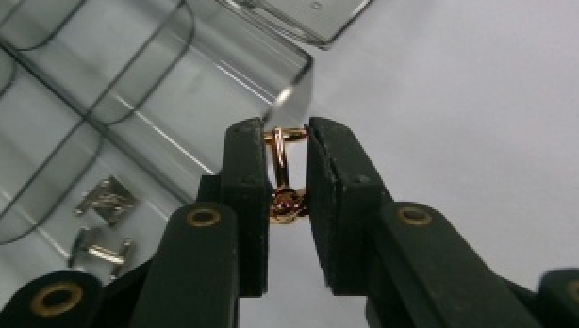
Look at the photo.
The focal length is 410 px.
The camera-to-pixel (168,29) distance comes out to 7.0 in.
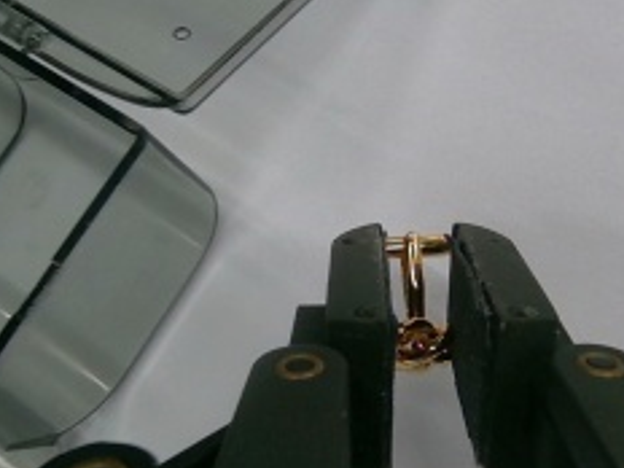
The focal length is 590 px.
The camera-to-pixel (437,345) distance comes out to 3.5 in.
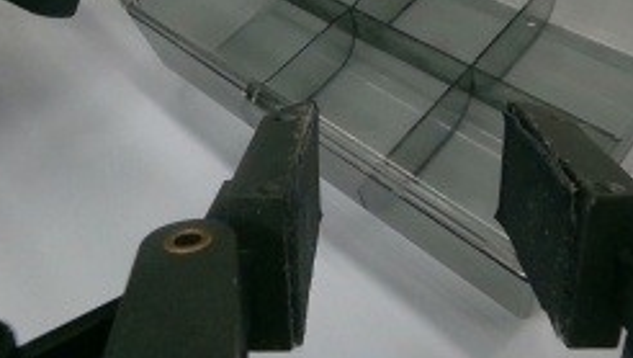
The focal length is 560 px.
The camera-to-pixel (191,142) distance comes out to 9.4 in.
